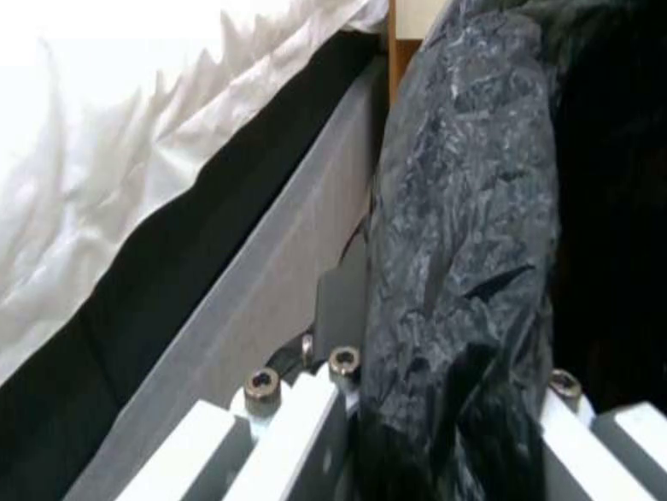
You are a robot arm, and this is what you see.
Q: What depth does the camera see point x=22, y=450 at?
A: It's about 296 mm away.
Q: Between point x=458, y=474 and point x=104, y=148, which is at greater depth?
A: Point x=104, y=148 is the farther one.
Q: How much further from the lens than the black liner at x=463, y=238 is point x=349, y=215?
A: The gap is 779 mm.
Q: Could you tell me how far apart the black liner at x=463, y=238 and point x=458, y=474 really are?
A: About 35 mm, straight-line.
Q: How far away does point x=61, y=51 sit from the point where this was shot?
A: I'd estimate 237 mm.
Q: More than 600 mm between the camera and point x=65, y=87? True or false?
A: False.
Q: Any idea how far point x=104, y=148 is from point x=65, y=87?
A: Around 36 mm.
